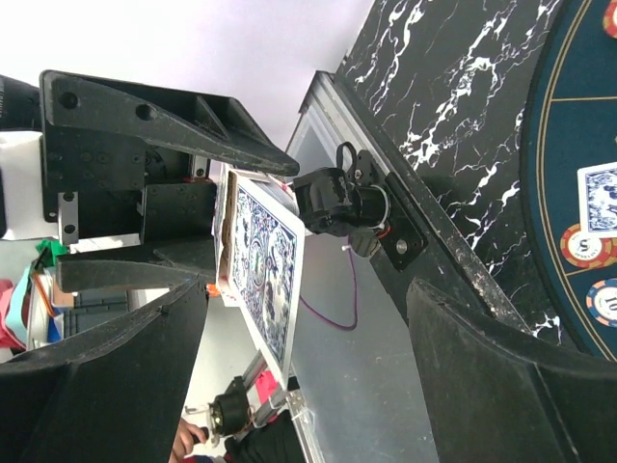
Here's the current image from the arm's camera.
(1) More than 300 mm between the camera and the surface at (499, 116)? Format: JSON
Solution: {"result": true}
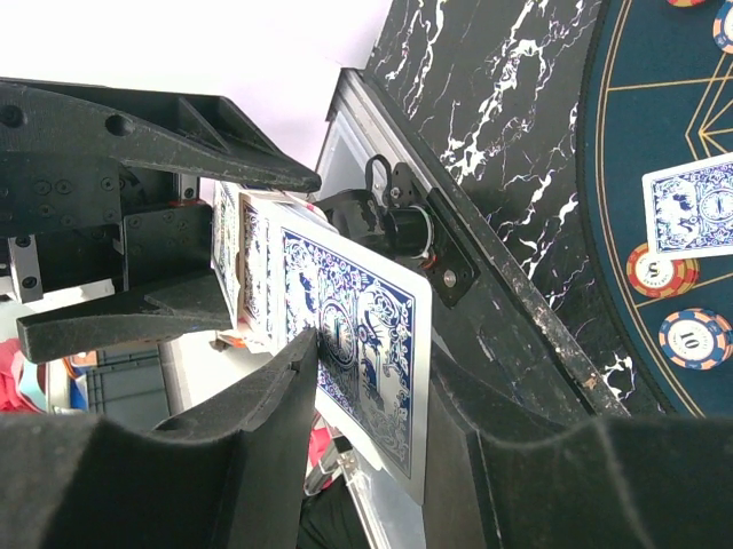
(2) More than 1200 mm between the camera and the surface at (155, 399)? Format: JSON
Solution: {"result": true}
